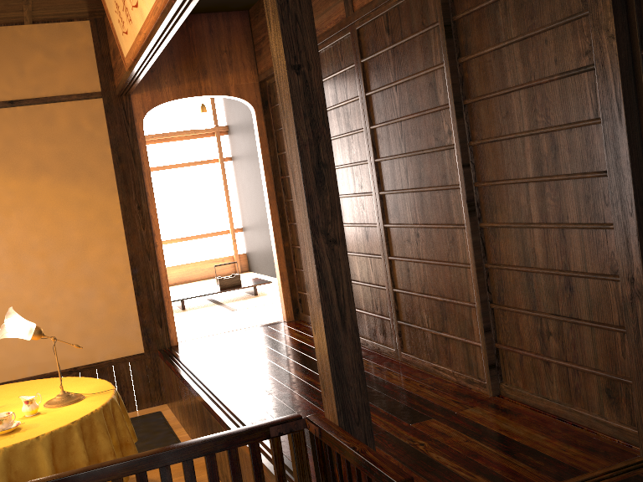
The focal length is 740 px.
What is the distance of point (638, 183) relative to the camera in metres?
2.53

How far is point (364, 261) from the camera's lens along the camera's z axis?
187 inches

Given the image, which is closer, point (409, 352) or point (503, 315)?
point (503, 315)

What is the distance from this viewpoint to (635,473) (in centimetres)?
257

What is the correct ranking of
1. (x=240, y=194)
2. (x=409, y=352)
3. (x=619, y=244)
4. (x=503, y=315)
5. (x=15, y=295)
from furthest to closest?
(x=240, y=194), (x=15, y=295), (x=409, y=352), (x=503, y=315), (x=619, y=244)

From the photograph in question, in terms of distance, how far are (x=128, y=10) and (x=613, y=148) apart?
9.17ft

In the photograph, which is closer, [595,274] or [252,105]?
[595,274]

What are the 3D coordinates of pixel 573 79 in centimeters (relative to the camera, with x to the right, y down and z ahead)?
(93, -60, 280)

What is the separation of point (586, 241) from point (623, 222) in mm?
303

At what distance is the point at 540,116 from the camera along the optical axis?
3006 millimetres

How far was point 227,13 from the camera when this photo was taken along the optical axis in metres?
5.95

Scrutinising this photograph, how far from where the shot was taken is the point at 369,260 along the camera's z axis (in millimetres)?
4669

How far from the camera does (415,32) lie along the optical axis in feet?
12.0

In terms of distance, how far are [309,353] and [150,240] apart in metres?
1.67

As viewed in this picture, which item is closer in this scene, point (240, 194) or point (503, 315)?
point (503, 315)

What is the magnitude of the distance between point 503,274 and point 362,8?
171 cm

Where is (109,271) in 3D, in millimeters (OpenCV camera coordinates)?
(-1639, 236, 5669)

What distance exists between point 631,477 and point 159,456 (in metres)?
1.60

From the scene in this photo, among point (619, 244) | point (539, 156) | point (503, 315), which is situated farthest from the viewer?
point (503, 315)

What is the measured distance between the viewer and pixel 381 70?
4104mm

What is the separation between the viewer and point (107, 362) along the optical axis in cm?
568

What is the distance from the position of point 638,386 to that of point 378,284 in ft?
6.90

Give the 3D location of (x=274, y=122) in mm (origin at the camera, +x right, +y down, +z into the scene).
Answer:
(-389, -971, 6070)
